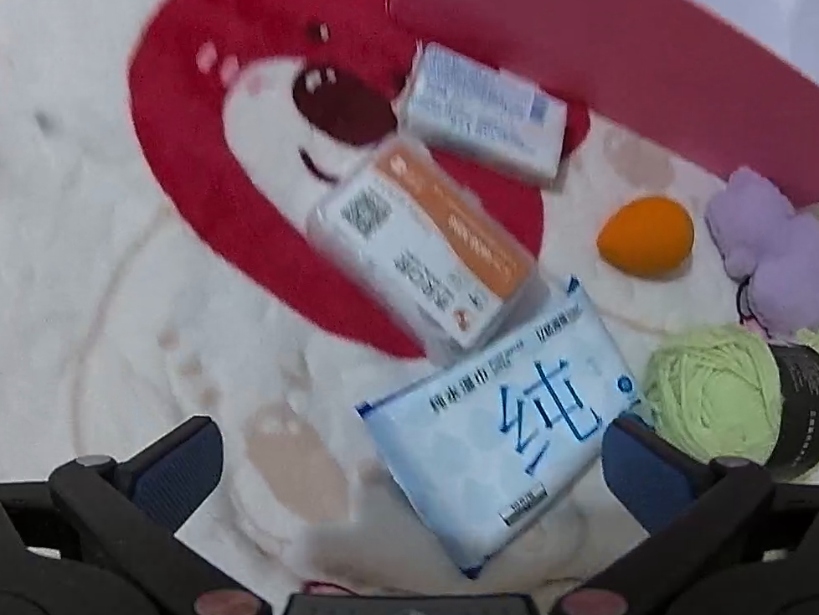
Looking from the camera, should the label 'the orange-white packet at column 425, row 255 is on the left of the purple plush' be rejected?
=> No
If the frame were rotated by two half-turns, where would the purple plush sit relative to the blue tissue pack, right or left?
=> Right
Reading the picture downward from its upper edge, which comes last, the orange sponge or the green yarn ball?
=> The green yarn ball
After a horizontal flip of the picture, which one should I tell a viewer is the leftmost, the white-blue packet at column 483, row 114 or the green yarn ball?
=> The green yarn ball
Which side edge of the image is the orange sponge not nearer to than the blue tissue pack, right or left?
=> Left
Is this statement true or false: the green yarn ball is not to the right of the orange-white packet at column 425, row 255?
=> False
